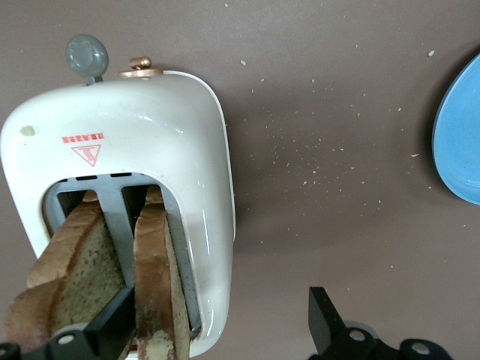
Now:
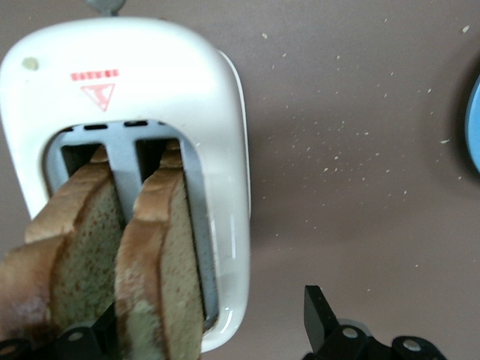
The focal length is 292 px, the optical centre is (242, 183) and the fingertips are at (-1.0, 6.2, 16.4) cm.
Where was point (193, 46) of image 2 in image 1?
[166, 111]
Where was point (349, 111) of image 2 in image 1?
[325, 130]
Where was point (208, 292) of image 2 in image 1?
[191, 309]
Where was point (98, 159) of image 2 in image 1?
[89, 198]
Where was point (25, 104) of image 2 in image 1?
[24, 163]
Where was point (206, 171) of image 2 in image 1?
[184, 212]
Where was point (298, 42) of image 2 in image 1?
[275, 67]
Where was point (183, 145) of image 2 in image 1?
[163, 191]
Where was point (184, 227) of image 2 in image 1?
[172, 259]
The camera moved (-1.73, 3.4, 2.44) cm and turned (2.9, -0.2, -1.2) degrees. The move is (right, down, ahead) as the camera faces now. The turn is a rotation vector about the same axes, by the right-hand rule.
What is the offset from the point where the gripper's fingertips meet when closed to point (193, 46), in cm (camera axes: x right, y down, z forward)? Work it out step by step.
Same point in image 1: (166, 111)
Lens distortion: small
Corrected for the turn = (166, 111) rotated by (-2.9, 0.2, 1.2) degrees = (169, 125)
Disparity in y = 125 - 46 = 79 px
Pixels from centre = 125 - 183 = -58 px
Depth = (focal length * move down - pixels from centre * move ahead) / disparity = (292 * 3.4 - (-58) * 2.44) / 79 = (992.8 - (-141.52)) / 79 = 1134.32 / 79 = 14.4 cm
Right of the camera = (x - centre x) * depth / focal length = (193 - 242) * 14.4 / 292 = -2.4 cm
Down from the camera = (y - centre y) * depth / focal length = (46 - 183) * 14.4 / 292 = -6.8 cm
Offset = (right, down, depth) - fingertips = (-2.4, -6.8, 14.4) - (-1.0, 6.2, 16.4) = (-1.4, -13.0, -2.0) cm
Is that point where the fingertips would close? no
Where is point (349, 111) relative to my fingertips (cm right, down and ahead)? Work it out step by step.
Same point in image 1: (325, 130)
Lens distortion: small
Corrected for the turn = (325, 130) rotated by (-2.9, 0.2, 1.2) degrees = (326, 147)
Disparity in y = 147 - 111 = 36 px
Pixels from centre = 147 - 183 = -36 px
Depth = (focal length * move down - pixels from centre * move ahead) / disparity = (292 * 3.4 - (-36) * 2.44) / 36 = (992.8 - (-87.84)) / 36 = 1080.64 / 36 = 30.0 cm
Right of the camera = (x - centre x) * depth / focal length = (349 - 242) * 30.0 / 292 = 11.0 cm
Down from the camera = (y - centre y) * depth / focal length = (111 - 183) * 30.0 / 292 = -7.4 cm
Offset = (right, down, depth) - fingertips = (11.0, -7.4, 30.0) - (-1.0, 6.2, 16.4) = (12.0, -13.6, 13.6) cm
Is that point where the fingertips would close? no
